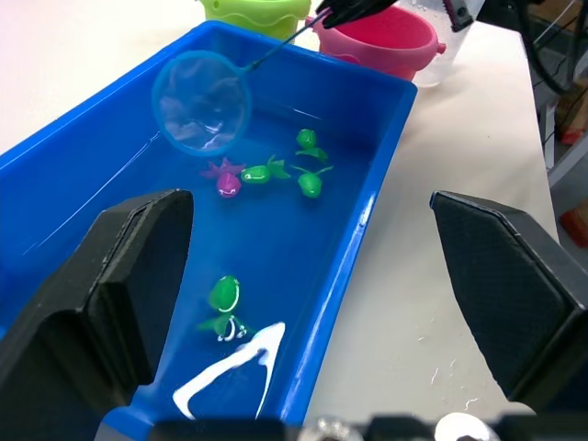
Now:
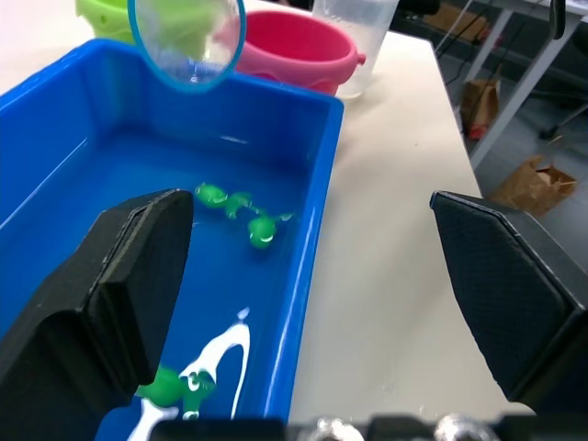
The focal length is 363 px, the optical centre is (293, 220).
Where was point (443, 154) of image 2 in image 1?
[516, 150]
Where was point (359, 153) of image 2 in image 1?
[427, 139]
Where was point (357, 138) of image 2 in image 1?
[428, 124]
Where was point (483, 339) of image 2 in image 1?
on the gripper
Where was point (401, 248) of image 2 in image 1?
hidden
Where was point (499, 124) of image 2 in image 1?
out of view
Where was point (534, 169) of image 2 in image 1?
out of view
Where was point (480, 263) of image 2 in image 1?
on the gripper
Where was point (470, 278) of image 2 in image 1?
on the gripper
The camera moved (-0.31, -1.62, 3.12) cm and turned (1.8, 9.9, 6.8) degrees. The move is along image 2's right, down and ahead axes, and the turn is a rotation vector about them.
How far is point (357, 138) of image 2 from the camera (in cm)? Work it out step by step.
Match in image 1: (428, 124)
Lens distortion: small
Corrected for the turn = (428, 124) rotated by (-1.8, -9.9, -6.8) degrees = (349, 129)
Shift in y = 129 - 138 = -9 px, too small to triangulate
Estimated depth: about 38.8 cm
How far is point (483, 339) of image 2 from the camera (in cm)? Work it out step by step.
Match in image 1: it moves with the camera, so can't triangulate
Estimated depth: about 7.7 cm
